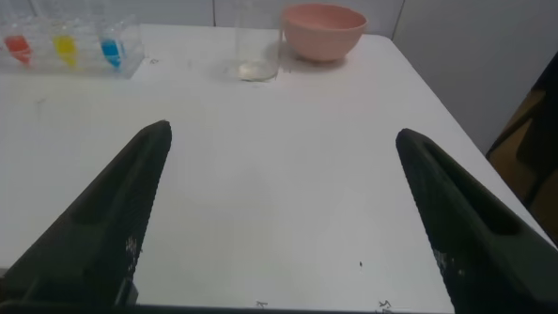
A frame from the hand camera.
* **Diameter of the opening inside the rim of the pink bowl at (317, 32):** 5.6 inches
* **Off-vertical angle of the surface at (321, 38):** 18 degrees
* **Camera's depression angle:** 42 degrees
